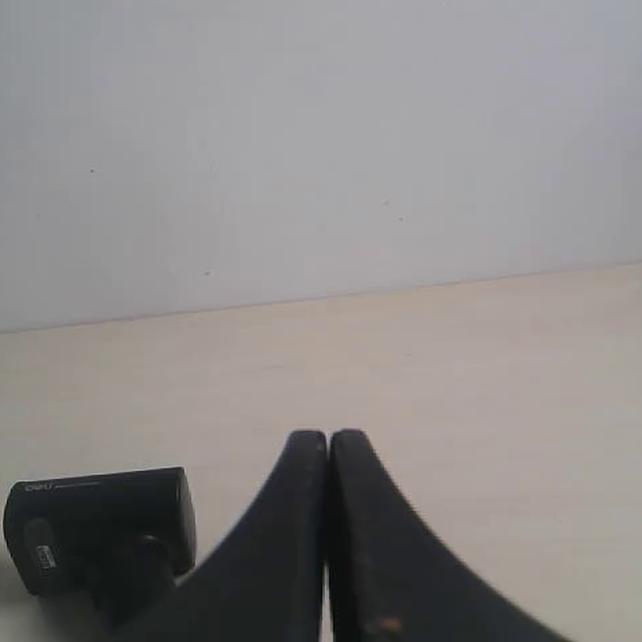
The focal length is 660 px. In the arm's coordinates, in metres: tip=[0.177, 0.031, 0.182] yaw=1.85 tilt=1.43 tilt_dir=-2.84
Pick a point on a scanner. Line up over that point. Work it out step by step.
Scanner: at (100, 528)
Spot straight below the gripper: below the picture
Gap right in the picture ~ -0.138 m
Gap up in the picture ~ 0.160 m
Picture right, in the arm's axes = (cos(yaw), sin(yaw)) = (cos(1.85), sin(1.85)) = (-0.276, 0.961)
Picture up, in the arm's axes = (-sin(yaw), cos(yaw)) = (-0.961, -0.276)
Move = gap right * picture right + gap up * picture up = -0.138 * (-0.276, 0.961) + 0.160 * (-0.961, -0.276) = (-0.116, -0.177) m
Goal = tip + move = (0.177, 0.031) + (-0.116, -0.177) = (0.061, -0.146) m
Distance to move = sqrt((-0.116)**2 + (-0.177)**2) = 0.212 m
Already lined up (within 0.02 m)? 0.212 >= 0.02, so no
